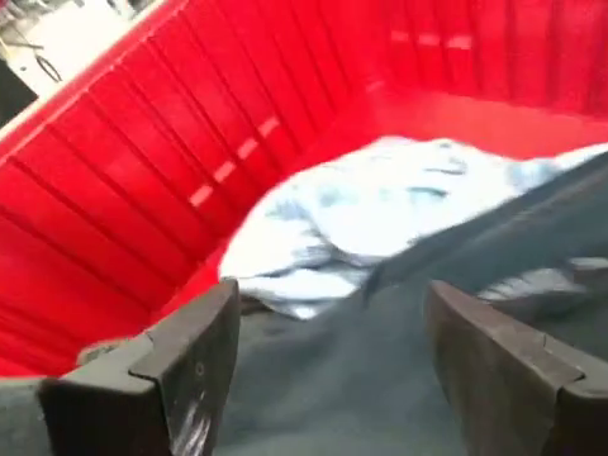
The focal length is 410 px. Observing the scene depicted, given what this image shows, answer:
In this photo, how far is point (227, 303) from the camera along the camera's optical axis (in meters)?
0.09

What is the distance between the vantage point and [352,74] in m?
0.43

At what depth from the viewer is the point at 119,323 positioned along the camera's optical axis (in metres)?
0.35

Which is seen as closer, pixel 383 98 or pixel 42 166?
pixel 42 166

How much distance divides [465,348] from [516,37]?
1.063 feet

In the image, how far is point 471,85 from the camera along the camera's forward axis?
14.92 inches

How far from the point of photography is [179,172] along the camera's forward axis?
34.7 cm

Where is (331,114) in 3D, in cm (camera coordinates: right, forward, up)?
(2.9, 43.8, 12.1)

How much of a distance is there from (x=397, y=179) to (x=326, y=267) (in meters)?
0.08

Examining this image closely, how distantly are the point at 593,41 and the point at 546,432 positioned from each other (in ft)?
1.06

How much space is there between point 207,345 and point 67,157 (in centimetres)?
26.8

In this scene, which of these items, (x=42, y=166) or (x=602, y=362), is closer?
(x=602, y=362)

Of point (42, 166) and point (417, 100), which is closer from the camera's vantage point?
point (42, 166)

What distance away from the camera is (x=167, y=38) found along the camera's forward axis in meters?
0.30

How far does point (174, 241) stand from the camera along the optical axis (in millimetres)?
365

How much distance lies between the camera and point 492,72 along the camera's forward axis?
35.7cm

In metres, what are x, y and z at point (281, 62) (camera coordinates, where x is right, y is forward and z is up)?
(-0.021, 0.377, 0.153)

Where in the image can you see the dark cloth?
(393, 367)
